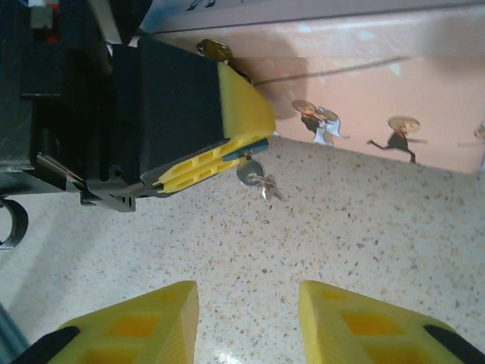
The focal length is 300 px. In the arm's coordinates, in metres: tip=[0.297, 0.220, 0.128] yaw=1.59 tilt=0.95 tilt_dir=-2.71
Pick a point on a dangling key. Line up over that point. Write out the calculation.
Dangling key: pixel (256, 176)
Going straight down, the gripper lands at: (340, 298)
Offset right in the picture: about -0.014 m
Offset up in the picture: about 0.056 m
Picture right, in the arm's axes = (cos(yaw), sin(yaw)) = (cos(1.59), sin(1.59)) = (-0.019, 1.000)
Picture up, in the arm's axes = (-sin(yaw), cos(yaw)) = (-1.000, -0.019)
Move = offset right * picture right + offset up * picture up = -0.014 * (-0.019, 1.000) + 0.056 * (-1.000, -0.019) = (-0.056, -0.015) m
Target = tip + move = (0.297, 0.220) + (-0.056, -0.015) = (0.241, 0.205) m
Distance to move = sqrt((-0.056)^2 + (-0.015)^2) = 0.058 m
Lined up before moving (within 0.02 m)? 0.058 >= 0.02, so no
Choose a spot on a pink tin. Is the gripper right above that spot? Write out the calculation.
Pink tin: pixel (379, 91)
Going straight down, the gripper lands at: (340, 298)
Offset right in the picture: about 0.047 m
Offset up in the picture: about 0.076 m
Picture right, in the arm's axes = (cos(yaw), sin(yaw)) = (cos(1.59), sin(1.59)) = (-0.019, 1.000)
Picture up, in the arm's axes = (-sin(yaw), cos(yaw)) = (-1.000, -0.019)
Move = offset right * picture right + offset up * picture up = 0.047 * (-0.019, 1.000) + 0.076 * (-1.000, -0.019) = (-0.077, 0.046) m
Target = tip + move = (0.297, 0.220) + (-0.077, 0.046) = (0.220, 0.266) m
Distance to move = sqrt((-0.077)^2 + 0.046^2) = 0.090 m
Lined up (within 0.02 m)? 0.090 >= 0.02, so no
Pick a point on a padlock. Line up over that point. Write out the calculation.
Padlock: pixel (213, 50)
Going straight down, the gripper lands at: (340, 298)
Offset right in the picture: about -0.019 m
Offset up in the picture: about 0.113 m
Picture right, in the arm's axes = (cos(yaw), sin(yaw)) = (cos(1.59), sin(1.59)) = (-0.019, 1.000)
Picture up, in the arm's axes = (-sin(yaw), cos(yaw)) = (-1.000, -0.019)
Move = offset right * picture right + offset up * picture up = -0.019 * (-0.019, 1.000) + 0.113 * (-1.000, -0.019) = (-0.113, -0.021) m
Target = tip + move = (0.297, 0.220) + (-0.113, -0.021) = (0.184, 0.199) m
Distance to move = sqrt((-0.113)^2 + (-0.021)^2) = 0.115 m
Lined up before moving (within 0.02 m)? 0.115 >= 0.02, so no
